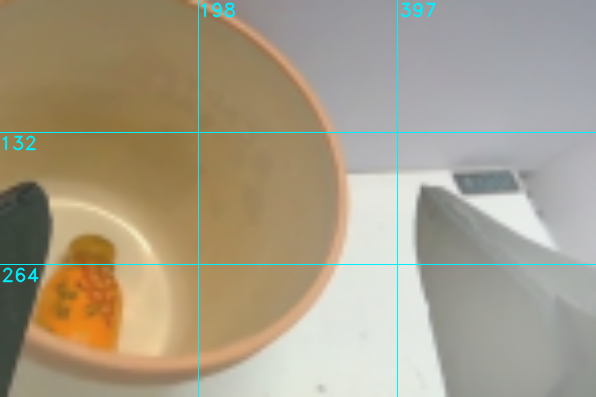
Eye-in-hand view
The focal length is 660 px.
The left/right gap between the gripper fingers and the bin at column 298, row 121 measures 34mm right.
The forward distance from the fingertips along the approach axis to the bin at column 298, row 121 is 188mm.
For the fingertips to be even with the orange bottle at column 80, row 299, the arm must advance 123mm.
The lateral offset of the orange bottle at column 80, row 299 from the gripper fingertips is 120mm left.
